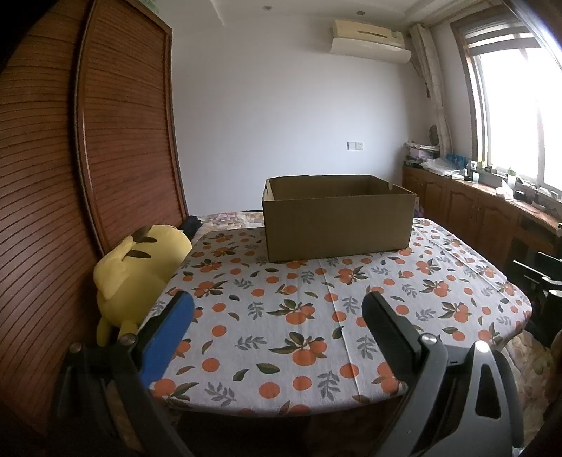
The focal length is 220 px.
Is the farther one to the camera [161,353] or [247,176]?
[247,176]

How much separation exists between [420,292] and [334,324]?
161 millimetres

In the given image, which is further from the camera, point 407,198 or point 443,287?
point 407,198

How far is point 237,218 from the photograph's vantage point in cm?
138.9

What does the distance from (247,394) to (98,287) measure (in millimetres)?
508

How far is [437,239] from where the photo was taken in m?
0.44

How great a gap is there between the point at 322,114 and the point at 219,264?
2.01 metres

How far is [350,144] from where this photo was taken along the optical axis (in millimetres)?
2013

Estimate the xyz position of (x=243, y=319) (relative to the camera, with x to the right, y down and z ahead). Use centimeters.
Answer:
(-4.9, 12.0, 28.2)

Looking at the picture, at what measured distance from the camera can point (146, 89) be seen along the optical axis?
0.75 metres

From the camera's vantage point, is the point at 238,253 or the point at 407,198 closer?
the point at 407,198

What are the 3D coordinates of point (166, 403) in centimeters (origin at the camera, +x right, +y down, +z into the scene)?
(-12.2, 18.4, 15.5)

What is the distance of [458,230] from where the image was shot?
129.6 cm

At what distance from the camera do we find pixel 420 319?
0.24 meters

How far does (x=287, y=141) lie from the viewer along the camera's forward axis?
2.02 m

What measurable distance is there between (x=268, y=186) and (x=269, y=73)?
1.91m

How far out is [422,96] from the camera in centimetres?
170.9
